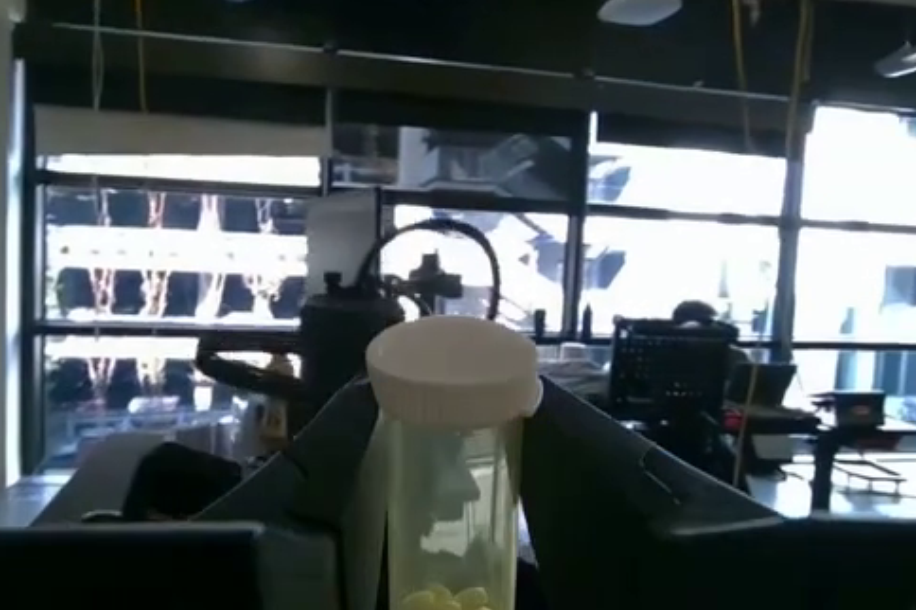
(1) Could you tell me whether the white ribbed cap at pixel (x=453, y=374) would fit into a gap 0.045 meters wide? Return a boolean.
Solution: True
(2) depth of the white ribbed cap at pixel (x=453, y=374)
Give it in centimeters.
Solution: 8.7 centimeters or so.
